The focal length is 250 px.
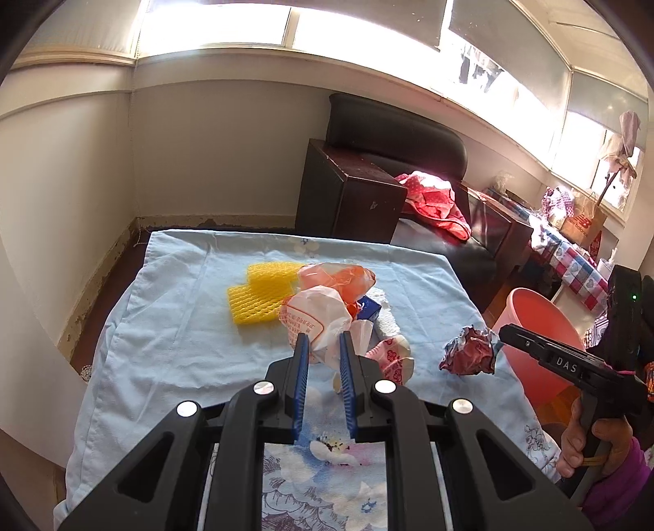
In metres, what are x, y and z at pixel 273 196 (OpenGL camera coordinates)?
(-0.276, 0.438, -1.294)

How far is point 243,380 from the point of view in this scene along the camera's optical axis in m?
0.211

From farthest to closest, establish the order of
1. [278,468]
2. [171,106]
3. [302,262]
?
[171,106] > [302,262] > [278,468]

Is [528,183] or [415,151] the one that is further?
[528,183]

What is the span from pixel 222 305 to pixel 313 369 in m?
0.131

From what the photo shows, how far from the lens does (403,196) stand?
639 millimetres

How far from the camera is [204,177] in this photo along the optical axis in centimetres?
111.2

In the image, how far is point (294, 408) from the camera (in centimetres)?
7.2

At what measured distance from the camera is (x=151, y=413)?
0.512ft

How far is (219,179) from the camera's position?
1149 millimetres

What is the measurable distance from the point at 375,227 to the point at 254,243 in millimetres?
406

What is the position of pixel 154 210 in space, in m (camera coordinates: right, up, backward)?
(-0.956, 0.373, -1.143)

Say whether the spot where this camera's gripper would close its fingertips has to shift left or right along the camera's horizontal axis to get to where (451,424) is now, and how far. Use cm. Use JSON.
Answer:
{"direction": "right", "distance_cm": 3.8}

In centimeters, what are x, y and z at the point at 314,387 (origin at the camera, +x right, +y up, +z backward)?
(-1.0, -10.4, -22.3)

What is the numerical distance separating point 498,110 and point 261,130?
5.299 feet

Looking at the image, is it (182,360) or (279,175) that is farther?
(279,175)

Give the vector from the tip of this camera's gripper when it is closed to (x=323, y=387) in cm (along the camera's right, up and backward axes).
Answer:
(-0.1, -7.0, -9.4)

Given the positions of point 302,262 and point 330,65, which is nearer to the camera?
point 302,262

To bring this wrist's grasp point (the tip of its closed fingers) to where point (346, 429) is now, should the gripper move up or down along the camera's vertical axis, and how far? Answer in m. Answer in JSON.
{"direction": "down", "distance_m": 0.100}

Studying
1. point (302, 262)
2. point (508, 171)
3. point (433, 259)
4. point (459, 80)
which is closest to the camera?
point (302, 262)

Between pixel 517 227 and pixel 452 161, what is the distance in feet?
1.805

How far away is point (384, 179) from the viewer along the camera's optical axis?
654mm

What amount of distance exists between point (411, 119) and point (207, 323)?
4.169 ft

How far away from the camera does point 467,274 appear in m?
0.842

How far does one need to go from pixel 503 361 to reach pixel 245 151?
49.92 inches

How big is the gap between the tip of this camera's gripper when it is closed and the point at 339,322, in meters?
0.015

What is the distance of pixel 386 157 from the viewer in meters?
1.055
